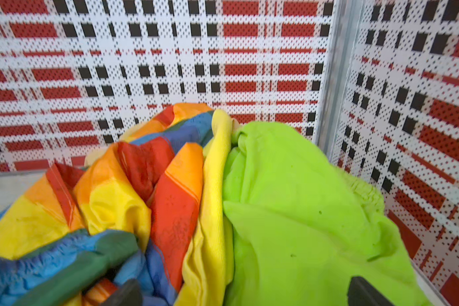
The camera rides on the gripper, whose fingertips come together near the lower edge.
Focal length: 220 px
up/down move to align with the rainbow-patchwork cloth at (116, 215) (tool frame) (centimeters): 3.7 down
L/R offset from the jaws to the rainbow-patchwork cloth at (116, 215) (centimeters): 11.3 left
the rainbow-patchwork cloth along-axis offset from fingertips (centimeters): 9.5
